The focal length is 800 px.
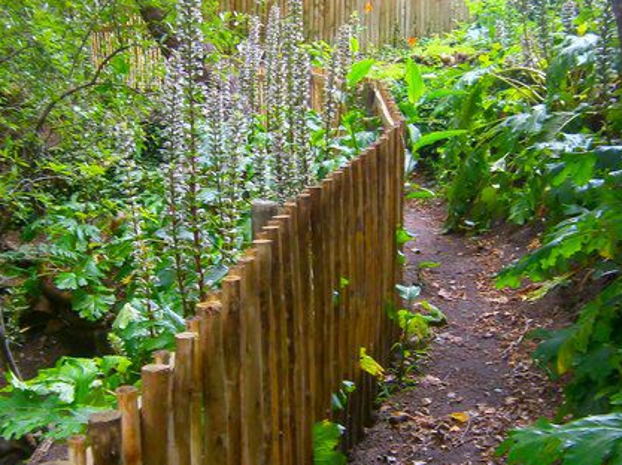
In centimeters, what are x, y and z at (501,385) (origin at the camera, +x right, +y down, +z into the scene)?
(100, 80, 423)

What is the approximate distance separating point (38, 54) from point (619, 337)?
3.24 meters

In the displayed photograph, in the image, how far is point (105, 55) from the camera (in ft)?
16.6

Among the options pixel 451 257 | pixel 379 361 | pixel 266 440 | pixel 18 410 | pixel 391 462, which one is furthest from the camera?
pixel 451 257

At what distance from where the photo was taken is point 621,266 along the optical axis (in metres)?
3.12

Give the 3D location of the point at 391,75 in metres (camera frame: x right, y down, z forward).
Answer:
(0.94, -1.83, 9.34)

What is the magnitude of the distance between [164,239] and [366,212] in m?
0.97

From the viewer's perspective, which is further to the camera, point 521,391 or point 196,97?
point 521,391

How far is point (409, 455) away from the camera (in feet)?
12.3

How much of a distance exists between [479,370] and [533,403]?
0.65 metres

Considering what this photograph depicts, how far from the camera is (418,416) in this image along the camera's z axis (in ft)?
13.4

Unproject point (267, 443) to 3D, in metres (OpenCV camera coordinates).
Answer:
(-0.13, 0.61, 2.34)

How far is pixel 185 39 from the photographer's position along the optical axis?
3.31 metres

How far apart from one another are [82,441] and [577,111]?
3.53 metres

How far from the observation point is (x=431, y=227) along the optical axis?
291 inches

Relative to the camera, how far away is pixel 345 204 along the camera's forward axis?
3.38 meters

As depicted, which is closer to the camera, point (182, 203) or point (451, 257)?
point (182, 203)

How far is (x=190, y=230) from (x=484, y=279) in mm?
3083

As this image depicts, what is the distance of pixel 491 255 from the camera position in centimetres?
629

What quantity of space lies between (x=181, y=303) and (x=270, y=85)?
1.72 m

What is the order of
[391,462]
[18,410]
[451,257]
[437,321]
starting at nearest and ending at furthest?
[18,410] → [391,462] → [437,321] → [451,257]

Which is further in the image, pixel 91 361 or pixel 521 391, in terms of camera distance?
pixel 521 391

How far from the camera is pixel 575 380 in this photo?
2843 millimetres
